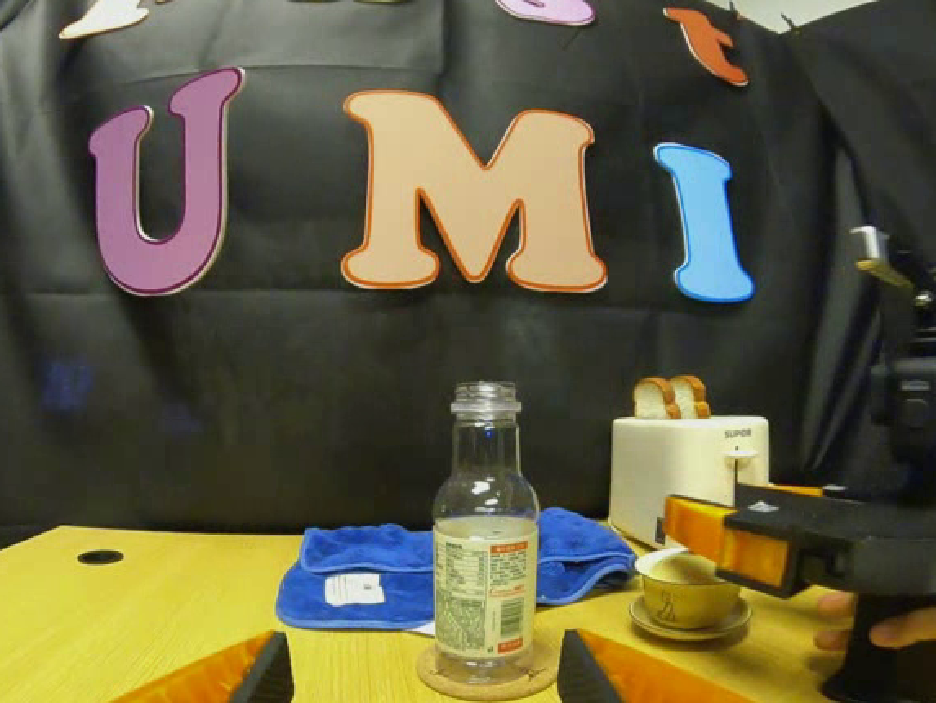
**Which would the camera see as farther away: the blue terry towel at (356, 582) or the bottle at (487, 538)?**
blue terry towel

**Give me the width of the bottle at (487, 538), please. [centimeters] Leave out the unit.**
5.7

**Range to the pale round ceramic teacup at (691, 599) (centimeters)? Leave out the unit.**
28.7

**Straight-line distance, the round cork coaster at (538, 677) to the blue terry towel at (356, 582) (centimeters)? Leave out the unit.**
20.5

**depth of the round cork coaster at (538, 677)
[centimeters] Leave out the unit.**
27.7

